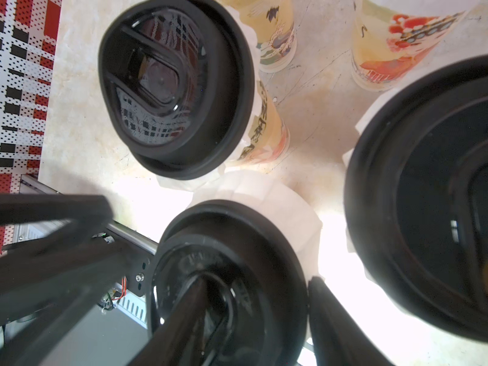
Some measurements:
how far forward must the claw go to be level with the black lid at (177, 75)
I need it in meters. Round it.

About 0.05 m

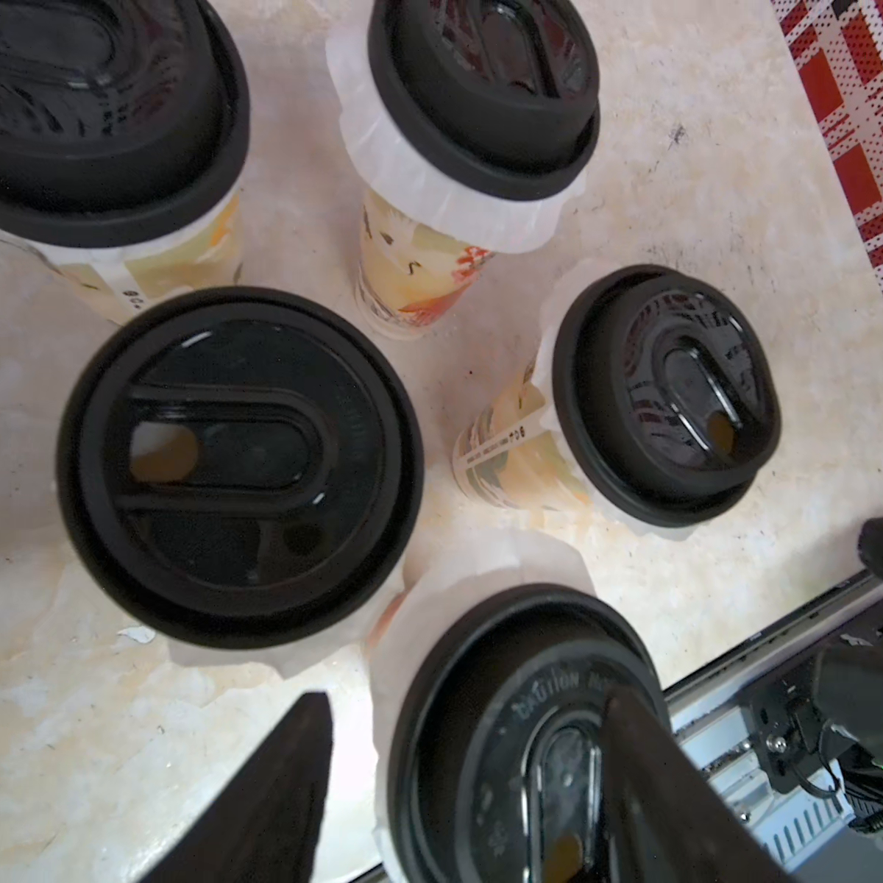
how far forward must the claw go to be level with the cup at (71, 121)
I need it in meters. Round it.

About 0.08 m

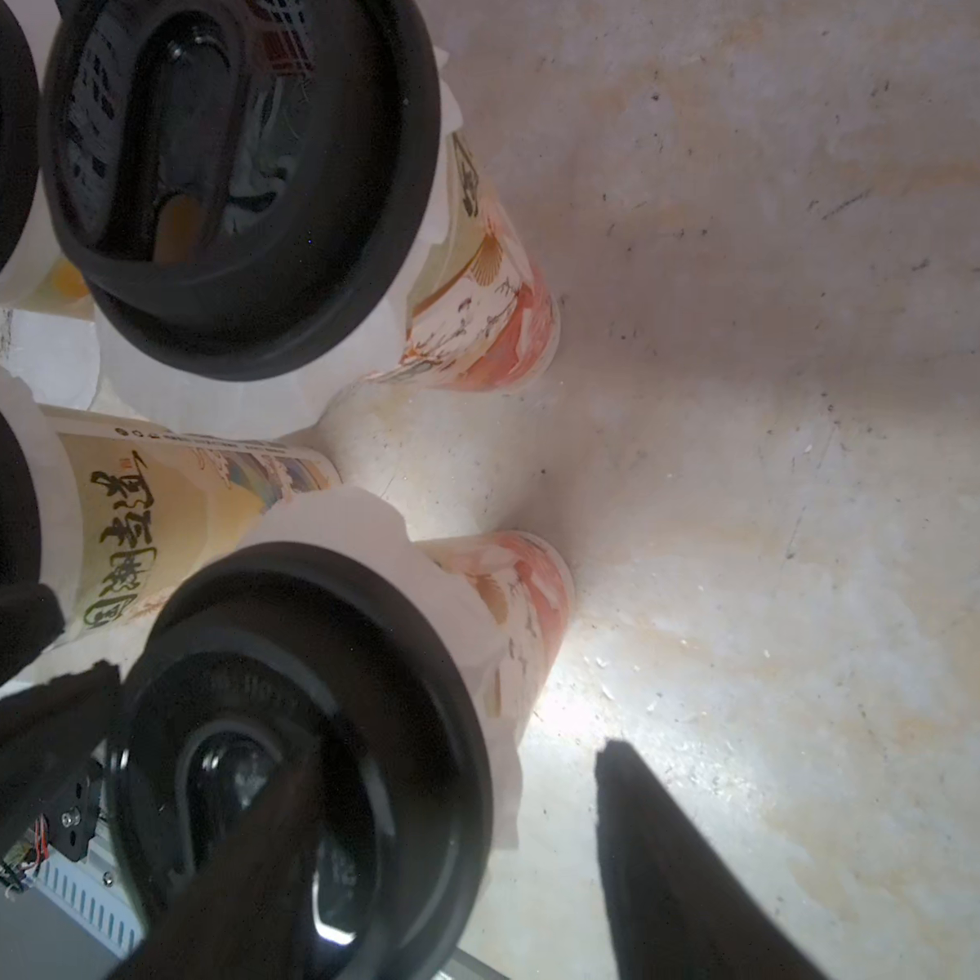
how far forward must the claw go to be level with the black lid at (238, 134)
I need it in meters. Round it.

About 0.05 m

